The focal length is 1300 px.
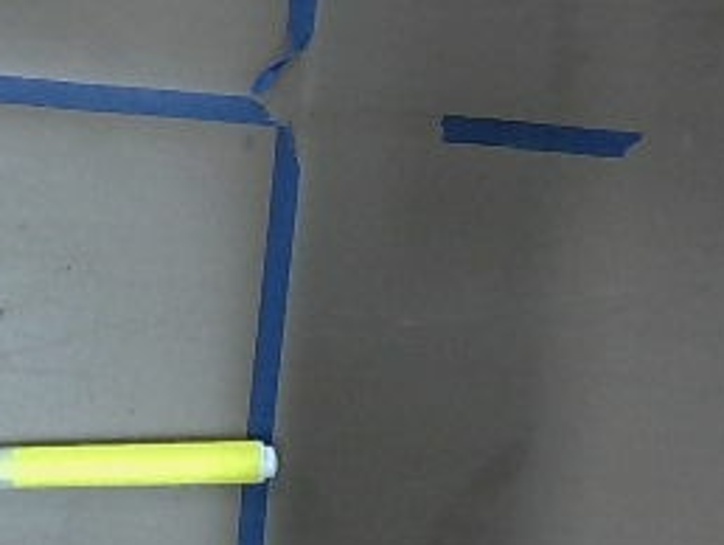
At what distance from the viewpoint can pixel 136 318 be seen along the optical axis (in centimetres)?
48.4

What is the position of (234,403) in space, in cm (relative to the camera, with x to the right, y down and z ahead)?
(-4.9, 5.0, 49.3)

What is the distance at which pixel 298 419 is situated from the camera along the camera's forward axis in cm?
49.6

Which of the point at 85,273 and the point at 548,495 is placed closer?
the point at 85,273

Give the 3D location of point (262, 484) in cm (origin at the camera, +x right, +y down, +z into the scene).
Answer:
(-3.8, 8.1, 49.8)

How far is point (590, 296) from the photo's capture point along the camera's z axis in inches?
19.64

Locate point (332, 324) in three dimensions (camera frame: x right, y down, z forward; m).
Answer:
(-0.011, 0.020, 0.491)

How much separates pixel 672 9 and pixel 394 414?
7.17 inches

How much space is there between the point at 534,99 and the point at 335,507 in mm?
172

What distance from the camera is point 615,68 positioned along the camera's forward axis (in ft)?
1.59

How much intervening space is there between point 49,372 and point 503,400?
17.3 cm

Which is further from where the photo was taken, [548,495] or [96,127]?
[548,495]

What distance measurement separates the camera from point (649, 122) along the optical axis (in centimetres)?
49.0

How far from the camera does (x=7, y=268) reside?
47.7 cm

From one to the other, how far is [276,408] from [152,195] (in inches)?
3.69

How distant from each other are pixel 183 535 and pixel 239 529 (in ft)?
0.07

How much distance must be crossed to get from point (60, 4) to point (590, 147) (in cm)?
20.3

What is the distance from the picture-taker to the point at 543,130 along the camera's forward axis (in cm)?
48.7

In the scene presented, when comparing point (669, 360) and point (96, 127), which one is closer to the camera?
point (96, 127)

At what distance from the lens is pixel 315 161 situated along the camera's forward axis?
1.578ft

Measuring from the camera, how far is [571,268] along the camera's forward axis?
0.50 metres
